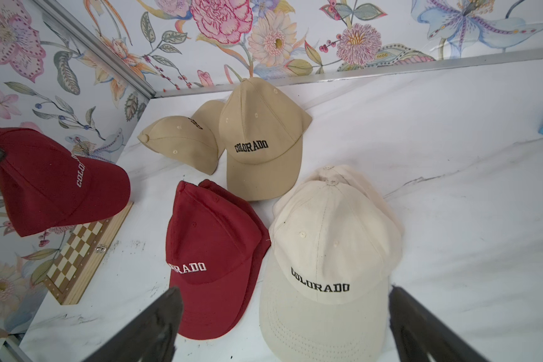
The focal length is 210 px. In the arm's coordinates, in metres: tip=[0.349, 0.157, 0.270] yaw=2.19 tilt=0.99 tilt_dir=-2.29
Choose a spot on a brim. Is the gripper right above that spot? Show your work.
Brim: at (326, 339)
Where the gripper would land: (340, 300)
Offset right in the picture ≈ -0.025 m
Offset up in the picture ≈ -0.041 m
Picture right, in the arm's axes = (cos(yaw), sin(yaw)) = (cos(2.19), sin(2.19)) = (-0.580, 0.814)
Picture up, in the arm's axes = (-sin(yaw), cos(yaw)) = (-0.814, -0.580)
Move = offset right * picture right + offset up * picture up = -0.025 * (-0.580, 0.814) + (-0.041) * (-0.814, -0.580) = (0.048, 0.003) m
Target = tip + move = (0.349, 0.157) + (0.048, 0.003) = (0.397, 0.160) m
Distance to move = sqrt(0.048^2 + 0.003^2) = 0.048 m
Lined up (within 0.02 m)? 0.048 >= 0.02, so no
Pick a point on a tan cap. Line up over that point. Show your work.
Tan cap: at (265, 122)
Where the gripper would land: (340, 300)
Offset right in the picture ≈ -0.105 m
Offset up in the picture ≈ 0.281 m
Picture right, in the arm's axes = (cos(yaw), sin(yaw)) = (cos(2.19), sin(2.19)) = (-0.580, 0.814)
Picture up, in the arm's axes = (-sin(yaw), cos(yaw)) = (-0.814, -0.580)
Move = offset right * picture right + offset up * picture up = -0.105 * (-0.580, 0.814) + 0.281 * (-0.814, -0.580) = (-0.168, -0.248) m
Target = tip + move = (0.349, 0.157) + (-0.168, -0.248) = (0.181, -0.091) m
Distance to move = sqrt((-0.168)^2 + (-0.248)^2) = 0.300 m
Lined up before the move (within 0.02 m)? 0.300 >= 0.02, so no
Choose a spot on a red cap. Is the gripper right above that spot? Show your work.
Red cap: at (212, 237)
Where the gripper would land: (340, 300)
Offset right in the picture ≈ -0.174 m
Offset up in the picture ≈ 0.077 m
Picture right, in the arm's axes = (cos(yaw), sin(yaw)) = (cos(2.19), sin(2.19)) = (-0.580, 0.814)
Picture up, in the arm's axes = (-sin(yaw), cos(yaw)) = (-0.814, -0.580)
Move = offset right * picture right + offset up * picture up = -0.174 * (-0.580, 0.814) + 0.077 * (-0.814, -0.580) = (0.038, -0.186) m
Target = tip + move = (0.349, 0.157) + (0.038, -0.186) = (0.387, -0.029) m
Distance to move = sqrt(0.038^2 + (-0.186)^2) = 0.190 m
Lined up (within 0.02 m)? 0.190 >= 0.02, so no
